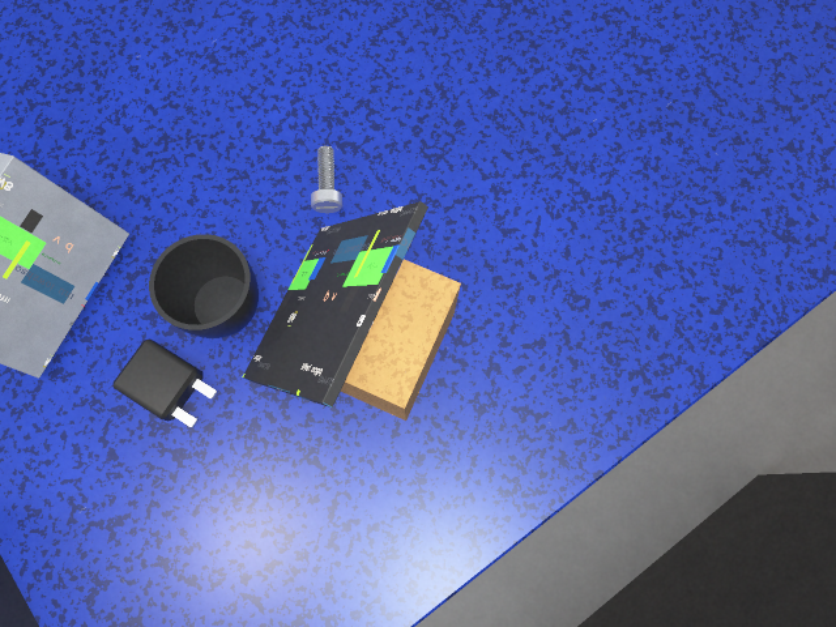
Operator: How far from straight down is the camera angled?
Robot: 15 deg
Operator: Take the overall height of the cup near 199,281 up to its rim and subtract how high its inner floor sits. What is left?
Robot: 52 mm
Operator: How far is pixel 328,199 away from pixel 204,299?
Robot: 113 mm
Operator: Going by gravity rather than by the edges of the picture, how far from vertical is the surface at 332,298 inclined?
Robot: 35 deg
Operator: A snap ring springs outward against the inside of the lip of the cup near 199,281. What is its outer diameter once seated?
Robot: 57 mm
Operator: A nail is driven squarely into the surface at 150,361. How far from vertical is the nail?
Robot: 0 deg
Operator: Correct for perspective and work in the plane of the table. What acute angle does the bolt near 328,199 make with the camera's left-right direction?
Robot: 87 deg
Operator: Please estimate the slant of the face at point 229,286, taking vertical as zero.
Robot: 90 deg
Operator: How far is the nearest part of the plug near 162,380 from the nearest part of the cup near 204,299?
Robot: 18 mm
